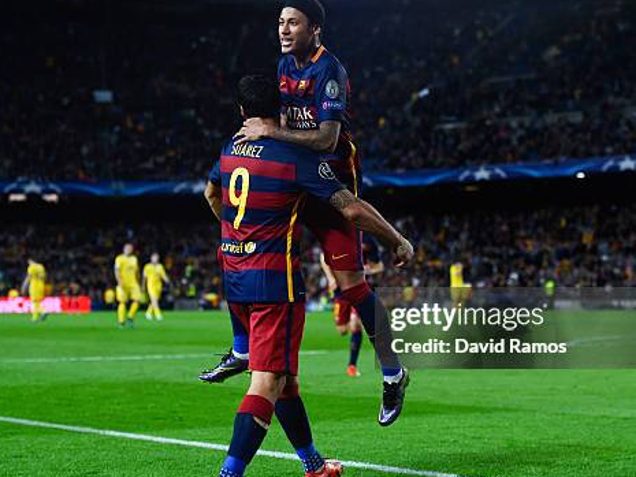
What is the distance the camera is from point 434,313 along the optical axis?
868 inches

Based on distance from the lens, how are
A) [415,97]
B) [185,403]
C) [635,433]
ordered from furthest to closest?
[415,97]
[185,403]
[635,433]

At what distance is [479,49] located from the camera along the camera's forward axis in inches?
2141

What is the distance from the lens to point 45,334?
1065 inches

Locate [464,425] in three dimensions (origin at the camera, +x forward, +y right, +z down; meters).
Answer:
(9.92, 1.26, 1.62)

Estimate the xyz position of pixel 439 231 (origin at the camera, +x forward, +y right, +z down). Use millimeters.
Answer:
(51594, 5457, -307)

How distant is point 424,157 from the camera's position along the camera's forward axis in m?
49.9

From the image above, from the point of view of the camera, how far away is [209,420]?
10294mm

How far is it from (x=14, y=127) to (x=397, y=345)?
38.1 meters

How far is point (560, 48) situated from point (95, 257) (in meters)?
23.0

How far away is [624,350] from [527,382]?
5.68m

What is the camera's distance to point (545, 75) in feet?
165

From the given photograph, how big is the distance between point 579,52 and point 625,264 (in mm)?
10884

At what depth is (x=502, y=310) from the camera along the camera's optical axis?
20.6 m

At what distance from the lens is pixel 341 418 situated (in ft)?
34.2

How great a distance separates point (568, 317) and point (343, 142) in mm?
25362

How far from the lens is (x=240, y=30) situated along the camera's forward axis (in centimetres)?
6001

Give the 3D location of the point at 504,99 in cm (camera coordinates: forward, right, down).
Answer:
(5019, 811, -608)

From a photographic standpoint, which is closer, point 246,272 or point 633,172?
point 246,272

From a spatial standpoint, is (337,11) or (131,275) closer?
(131,275)

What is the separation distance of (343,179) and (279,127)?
1.44 meters

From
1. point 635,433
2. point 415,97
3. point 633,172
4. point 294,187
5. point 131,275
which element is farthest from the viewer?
point 415,97

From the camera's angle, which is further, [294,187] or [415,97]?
[415,97]
